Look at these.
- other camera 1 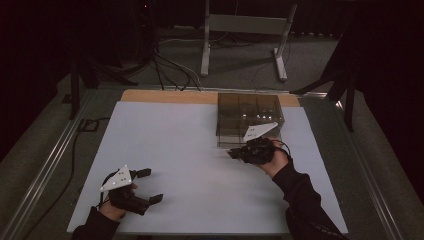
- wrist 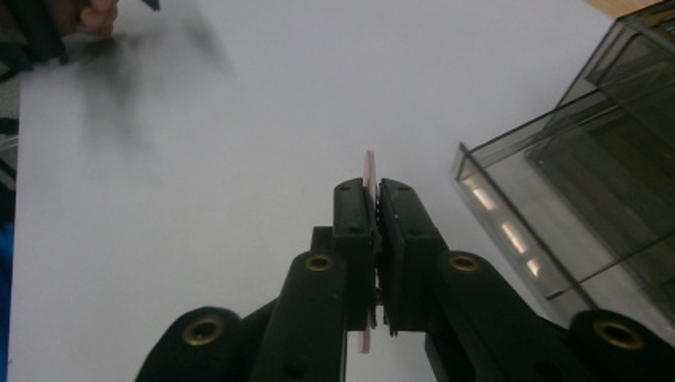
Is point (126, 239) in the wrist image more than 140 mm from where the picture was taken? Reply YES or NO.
YES
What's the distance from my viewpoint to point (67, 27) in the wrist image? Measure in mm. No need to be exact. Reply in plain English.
Somewhere near 299 mm.
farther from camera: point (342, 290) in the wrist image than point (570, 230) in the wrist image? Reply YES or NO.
NO
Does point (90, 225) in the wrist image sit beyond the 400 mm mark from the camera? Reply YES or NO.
NO
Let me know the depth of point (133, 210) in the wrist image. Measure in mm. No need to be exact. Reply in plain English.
Around 237 mm.
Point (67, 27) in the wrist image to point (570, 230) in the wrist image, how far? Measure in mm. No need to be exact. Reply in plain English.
They're about 421 mm apart.
